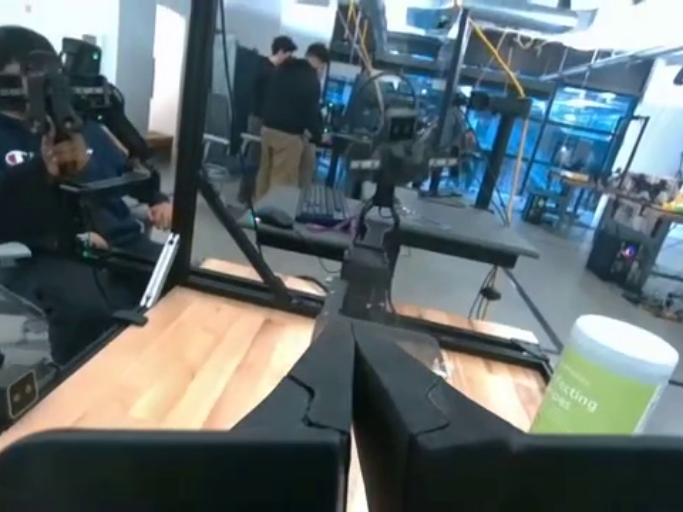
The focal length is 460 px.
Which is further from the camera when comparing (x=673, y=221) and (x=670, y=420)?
(x=673, y=221)

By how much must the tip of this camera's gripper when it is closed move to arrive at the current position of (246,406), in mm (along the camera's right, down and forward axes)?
(-132, 183, 504)

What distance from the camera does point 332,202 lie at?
4.852 ft

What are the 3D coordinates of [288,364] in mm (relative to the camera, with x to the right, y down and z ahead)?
(-86, 173, 730)

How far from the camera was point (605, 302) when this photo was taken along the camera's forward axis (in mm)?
4281

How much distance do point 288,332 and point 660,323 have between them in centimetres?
431.1

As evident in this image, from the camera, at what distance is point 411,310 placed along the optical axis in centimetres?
102.7

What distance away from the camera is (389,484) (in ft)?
0.232

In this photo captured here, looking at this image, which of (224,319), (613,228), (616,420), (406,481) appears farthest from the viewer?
(613,228)

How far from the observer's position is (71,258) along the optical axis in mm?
910

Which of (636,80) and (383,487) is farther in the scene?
(636,80)

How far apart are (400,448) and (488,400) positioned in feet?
2.500

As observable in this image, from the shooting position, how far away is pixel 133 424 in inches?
20.97

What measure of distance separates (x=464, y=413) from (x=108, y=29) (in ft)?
17.462

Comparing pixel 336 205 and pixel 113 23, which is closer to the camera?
pixel 336 205

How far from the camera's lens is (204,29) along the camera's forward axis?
29.42 inches

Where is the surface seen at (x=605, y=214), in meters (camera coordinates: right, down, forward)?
(2.855, -0.455, 5.170)

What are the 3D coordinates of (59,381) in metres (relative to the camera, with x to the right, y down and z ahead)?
(-0.365, 0.163, 0.571)

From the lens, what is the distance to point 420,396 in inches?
2.71

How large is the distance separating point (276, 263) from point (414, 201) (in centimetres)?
56.2

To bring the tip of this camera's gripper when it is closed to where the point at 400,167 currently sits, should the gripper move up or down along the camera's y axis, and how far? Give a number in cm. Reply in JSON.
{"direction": "up", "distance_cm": 15.6}

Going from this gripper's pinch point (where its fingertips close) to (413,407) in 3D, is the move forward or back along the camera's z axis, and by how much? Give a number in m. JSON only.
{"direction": "back", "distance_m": 0.044}

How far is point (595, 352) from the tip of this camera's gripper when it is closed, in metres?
0.514

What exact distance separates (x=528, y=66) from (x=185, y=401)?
18.822 feet

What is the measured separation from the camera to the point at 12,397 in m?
0.482

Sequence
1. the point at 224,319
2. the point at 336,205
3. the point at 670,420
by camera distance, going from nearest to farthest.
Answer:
the point at 224,319, the point at 336,205, the point at 670,420

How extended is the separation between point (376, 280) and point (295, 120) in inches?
122.17
